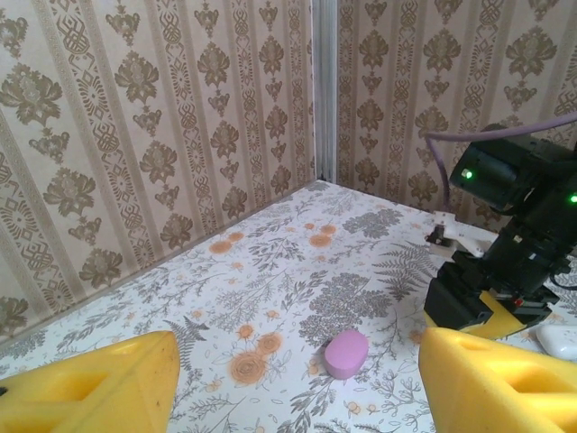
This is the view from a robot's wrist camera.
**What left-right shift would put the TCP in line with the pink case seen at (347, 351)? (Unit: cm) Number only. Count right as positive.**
6.2

